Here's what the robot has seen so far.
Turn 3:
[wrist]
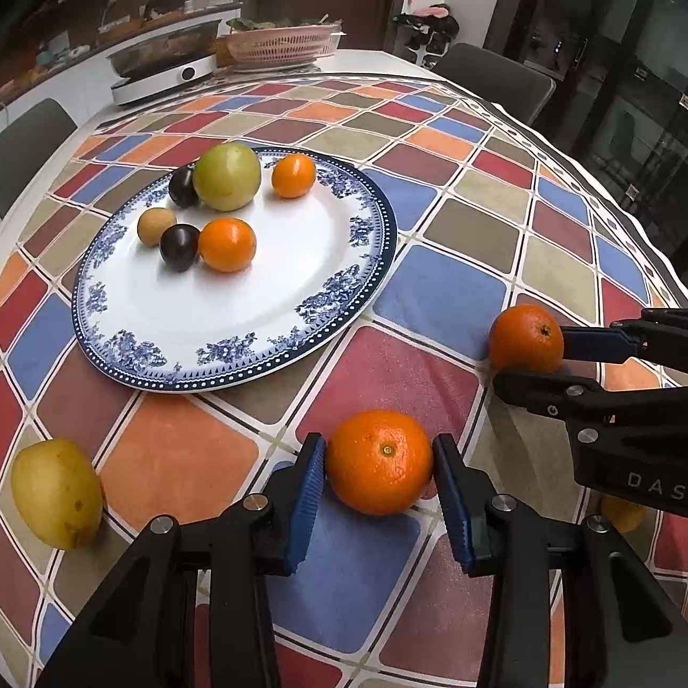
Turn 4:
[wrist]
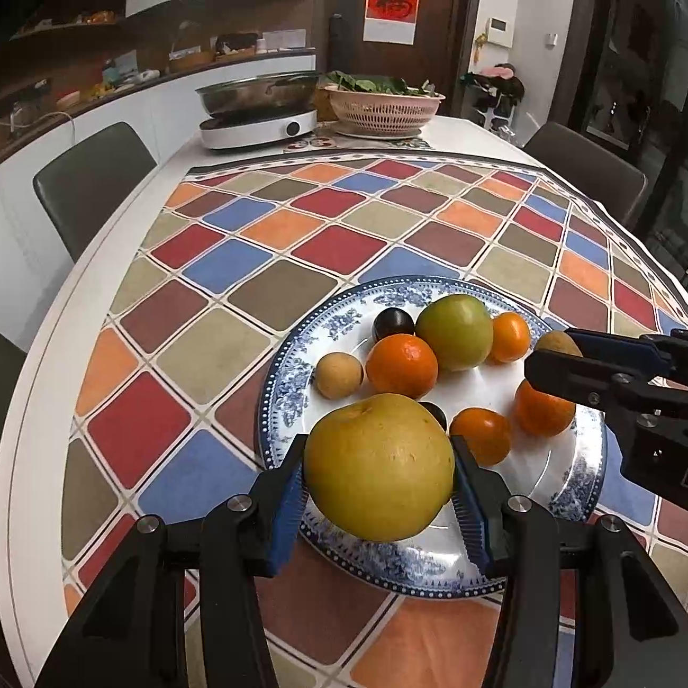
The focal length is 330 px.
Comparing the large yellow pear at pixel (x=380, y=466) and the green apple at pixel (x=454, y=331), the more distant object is the green apple.
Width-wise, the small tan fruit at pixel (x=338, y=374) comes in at 2.9 cm.
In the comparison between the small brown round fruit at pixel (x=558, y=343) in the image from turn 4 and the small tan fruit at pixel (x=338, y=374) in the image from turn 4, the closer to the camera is the small brown round fruit.
